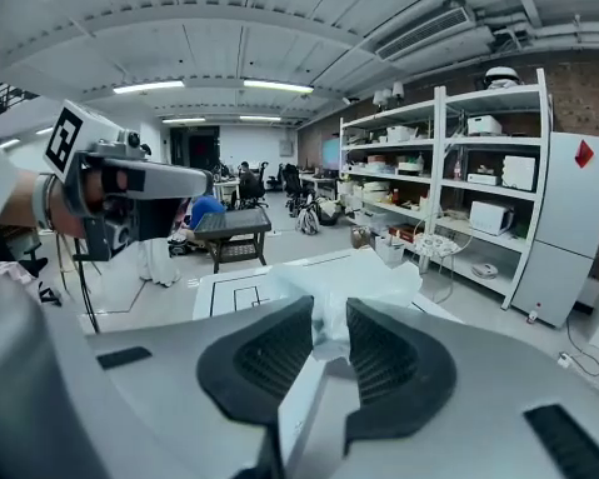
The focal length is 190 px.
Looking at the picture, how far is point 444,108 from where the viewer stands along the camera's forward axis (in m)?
1.21

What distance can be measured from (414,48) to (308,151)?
13.666 ft

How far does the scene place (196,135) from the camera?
5.20 m

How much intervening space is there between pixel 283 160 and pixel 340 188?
302.2 cm

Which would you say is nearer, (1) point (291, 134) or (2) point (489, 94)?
(2) point (489, 94)

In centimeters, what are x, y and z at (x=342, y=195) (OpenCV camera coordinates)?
(81.3, -84.2, 350.8)

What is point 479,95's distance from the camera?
84.5 cm

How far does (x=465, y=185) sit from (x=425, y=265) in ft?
3.24

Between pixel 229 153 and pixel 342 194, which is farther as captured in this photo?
pixel 229 153

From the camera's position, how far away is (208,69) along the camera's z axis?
2.39 metres

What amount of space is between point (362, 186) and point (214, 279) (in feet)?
8.72

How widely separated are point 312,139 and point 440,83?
12.750ft

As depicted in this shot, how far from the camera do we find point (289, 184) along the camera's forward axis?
4867 mm

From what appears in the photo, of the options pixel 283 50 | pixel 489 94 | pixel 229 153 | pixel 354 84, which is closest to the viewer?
pixel 489 94

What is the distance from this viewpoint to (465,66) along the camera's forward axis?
1.11 metres

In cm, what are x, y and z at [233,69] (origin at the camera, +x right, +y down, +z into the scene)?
(-129.6, -286.5, 248.6)

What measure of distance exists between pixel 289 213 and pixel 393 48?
366.7 centimetres

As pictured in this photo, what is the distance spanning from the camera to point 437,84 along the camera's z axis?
1566 millimetres

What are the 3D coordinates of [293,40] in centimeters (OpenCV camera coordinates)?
(-20.8, -258.7, 170.8)

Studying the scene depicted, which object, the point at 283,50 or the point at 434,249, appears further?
the point at 283,50

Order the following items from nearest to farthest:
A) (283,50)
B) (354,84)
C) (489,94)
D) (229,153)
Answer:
(489,94), (283,50), (354,84), (229,153)

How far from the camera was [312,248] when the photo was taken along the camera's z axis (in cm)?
267.9

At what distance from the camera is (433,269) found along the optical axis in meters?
1.84
